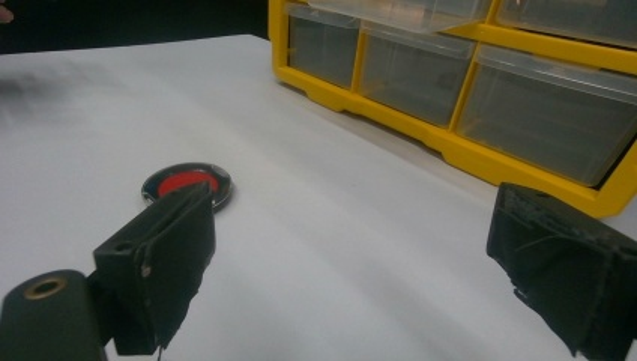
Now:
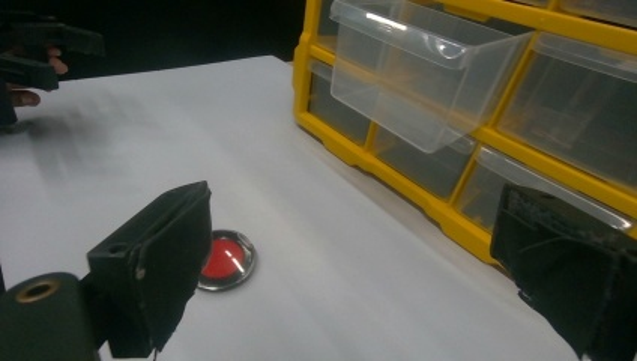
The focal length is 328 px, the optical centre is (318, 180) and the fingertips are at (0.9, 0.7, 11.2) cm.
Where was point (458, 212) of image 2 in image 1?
[461, 136]
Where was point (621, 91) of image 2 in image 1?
out of view
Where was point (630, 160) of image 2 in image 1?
out of view
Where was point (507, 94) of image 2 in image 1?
out of view
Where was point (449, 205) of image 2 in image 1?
[450, 130]
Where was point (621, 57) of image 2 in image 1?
out of view
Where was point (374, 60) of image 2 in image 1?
out of view
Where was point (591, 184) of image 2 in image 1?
[616, 54]
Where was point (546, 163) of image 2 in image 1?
[558, 43]
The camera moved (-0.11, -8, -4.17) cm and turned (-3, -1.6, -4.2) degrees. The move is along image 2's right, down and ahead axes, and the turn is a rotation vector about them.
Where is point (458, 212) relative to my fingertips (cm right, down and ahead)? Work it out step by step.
In image 1: (461, 136)
Lens distortion: small
Corrected for the turn = (461, 136) rotated by (3, 1.6, 4.2) degrees = (477, 129)
Parallax in y = 129 - 212 = -83 px
Pixels from centre = 129 - 180 = -51 px
Depth = (focal length × move down - pixels from centre × move ahead) / parallax = (328 × (-8) - (-51) × (-4.17)) / (-83) = (-2624 - 212.67) / (-83) = -2836.67 / (-83) = 34.2 cm
Right of the camera ≈ 14.7 cm
Down from the camera ≈ 3.4 cm
Offset = (right, down, depth) - fingertips = (14.7, 3.4, 34.2) - (0.9, 0.7, 11.2) = (13.8, 2.7, 23.0) cm
Between the fingers? no
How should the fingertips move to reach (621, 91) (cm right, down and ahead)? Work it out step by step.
In image 1: out of view, so can't triangulate
Estimated depth ≈ 21.7 cm
Right of the camera ≈ 20.3 cm
Down from the camera ≈ -5.9 cm
Offset = (right, down, depth) - fingertips = (20.3, -5.9, 21.7) - (0.9, 0.7, 11.2) = (19.4, -6.6, 10.5) cm
Between the fingers? no
